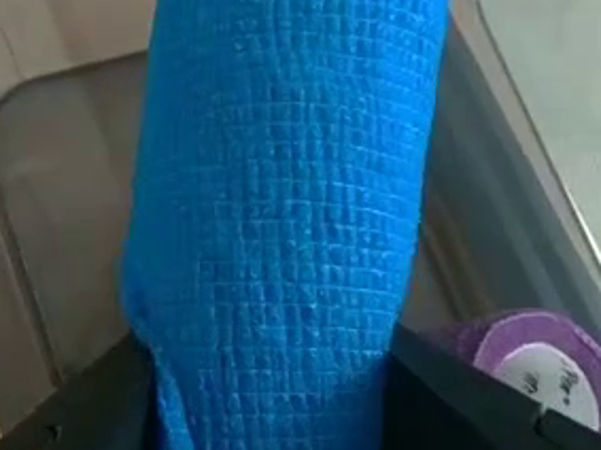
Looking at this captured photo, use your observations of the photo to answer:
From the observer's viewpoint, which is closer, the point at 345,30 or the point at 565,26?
the point at 345,30

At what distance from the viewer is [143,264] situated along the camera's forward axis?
0.095 m

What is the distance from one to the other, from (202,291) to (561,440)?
0.146 feet

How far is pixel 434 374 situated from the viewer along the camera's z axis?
8.8cm

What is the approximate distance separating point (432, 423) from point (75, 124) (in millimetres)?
151

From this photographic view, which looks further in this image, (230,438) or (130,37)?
(130,37)

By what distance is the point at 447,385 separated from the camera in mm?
85

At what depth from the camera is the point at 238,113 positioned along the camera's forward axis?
0.308 ft

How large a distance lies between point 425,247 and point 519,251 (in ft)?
0.101

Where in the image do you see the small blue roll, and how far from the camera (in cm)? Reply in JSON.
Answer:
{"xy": [281, 168], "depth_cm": 9.3}

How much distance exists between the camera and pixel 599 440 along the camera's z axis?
73 mm

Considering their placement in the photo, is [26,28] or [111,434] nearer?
[111,434]

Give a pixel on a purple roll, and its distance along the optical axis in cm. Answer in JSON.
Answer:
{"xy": [548, 376], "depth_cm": 16.2}

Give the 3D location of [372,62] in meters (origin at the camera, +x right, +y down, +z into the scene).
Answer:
(0.010, -0.023, 0.099)

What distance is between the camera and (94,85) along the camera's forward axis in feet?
0.667

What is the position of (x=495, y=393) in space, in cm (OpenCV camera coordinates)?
(2.2, 2.0, 8.3)

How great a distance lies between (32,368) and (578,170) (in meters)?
1.326

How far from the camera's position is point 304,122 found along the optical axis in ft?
0.309

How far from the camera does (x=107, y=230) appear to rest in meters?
0.194
